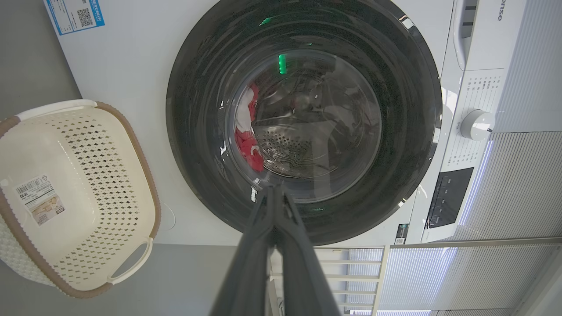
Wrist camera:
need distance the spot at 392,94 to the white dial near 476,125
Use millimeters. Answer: 169 mm
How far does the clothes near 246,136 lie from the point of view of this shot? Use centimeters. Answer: 45.5 cm
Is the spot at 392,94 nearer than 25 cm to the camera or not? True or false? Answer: false
